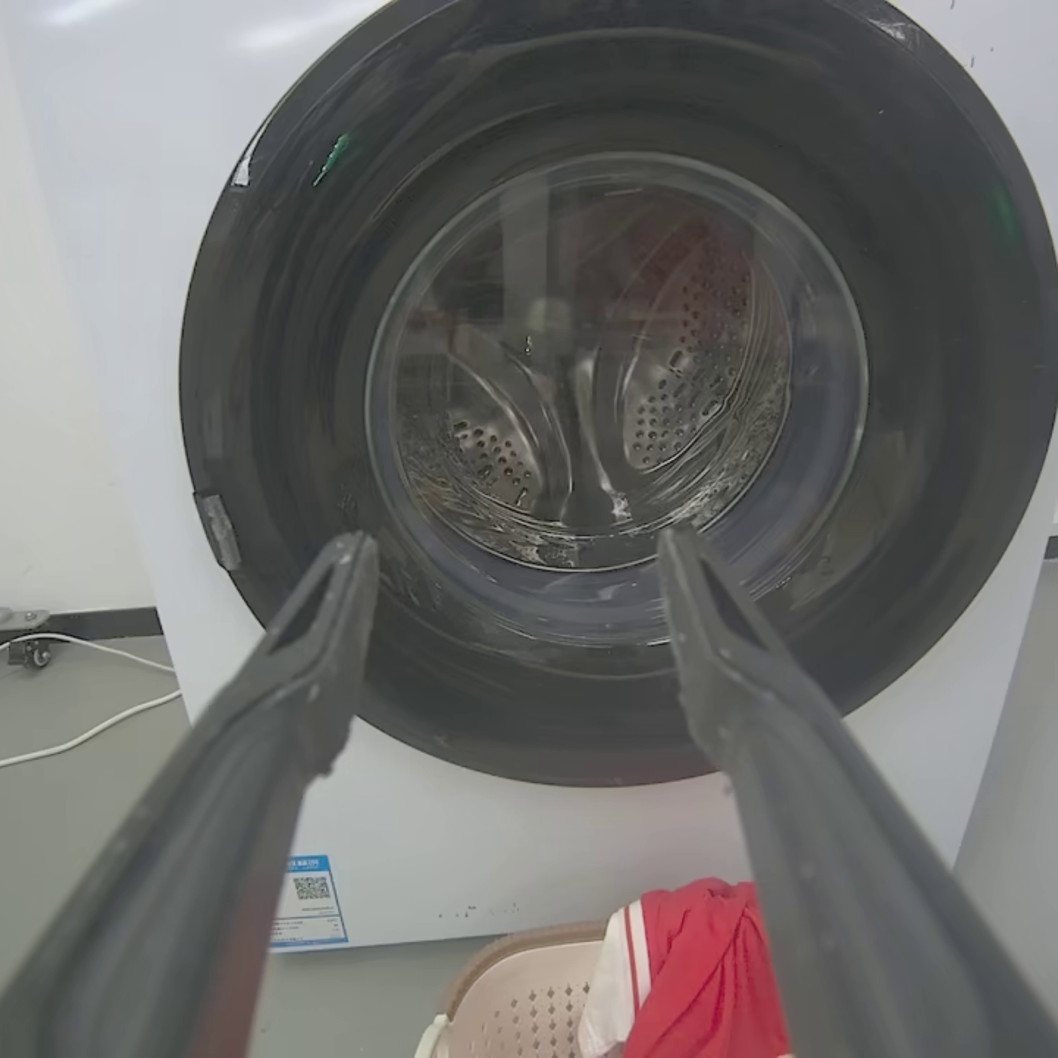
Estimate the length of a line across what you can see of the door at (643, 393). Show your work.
Real span ≈ 48.6 cm
Edge pixels: (180, 393), (1057, 393)
Span in the image = 1057 - 180 = 877 px
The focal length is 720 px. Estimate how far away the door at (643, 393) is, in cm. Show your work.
Distance from the camera = focal length * real span / span in the image = 720 * 48.6 / 877 = 39.9 cm
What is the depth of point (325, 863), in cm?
56.7
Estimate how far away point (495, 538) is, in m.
0.52
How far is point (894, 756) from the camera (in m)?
0.56
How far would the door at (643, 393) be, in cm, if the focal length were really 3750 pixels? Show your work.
Distance from the camera = focal length * real span / span in the image = 3750 * 48.6 / 877 = 207.8 cm
